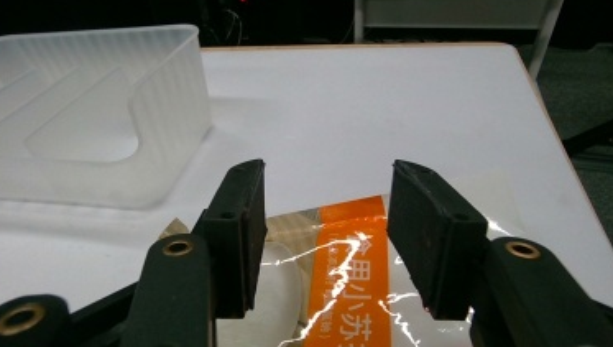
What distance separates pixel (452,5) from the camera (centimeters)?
147.9 centimeters or so.
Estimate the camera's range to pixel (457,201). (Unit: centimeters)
8.0 centimeters or so.
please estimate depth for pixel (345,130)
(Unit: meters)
Somewhere near 0.319 meters.
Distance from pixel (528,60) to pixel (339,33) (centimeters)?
Somewhere around 92.6 centimeters.
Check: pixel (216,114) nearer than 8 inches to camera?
no
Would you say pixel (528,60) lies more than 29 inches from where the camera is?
yes
